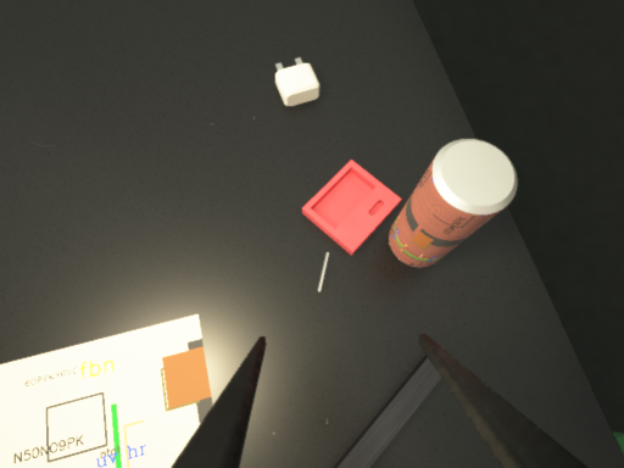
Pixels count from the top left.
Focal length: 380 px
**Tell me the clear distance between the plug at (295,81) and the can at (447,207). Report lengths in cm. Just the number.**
15.8

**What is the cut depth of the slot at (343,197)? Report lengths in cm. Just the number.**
1.0

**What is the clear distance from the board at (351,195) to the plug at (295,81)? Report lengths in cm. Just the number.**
8.6

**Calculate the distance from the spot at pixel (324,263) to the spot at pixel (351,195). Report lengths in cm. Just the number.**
7.5

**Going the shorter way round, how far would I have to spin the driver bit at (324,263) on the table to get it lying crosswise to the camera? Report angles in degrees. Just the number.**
77

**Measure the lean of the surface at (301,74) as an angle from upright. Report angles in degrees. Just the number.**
90

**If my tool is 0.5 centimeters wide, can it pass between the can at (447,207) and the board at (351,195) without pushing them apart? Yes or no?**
Yes.

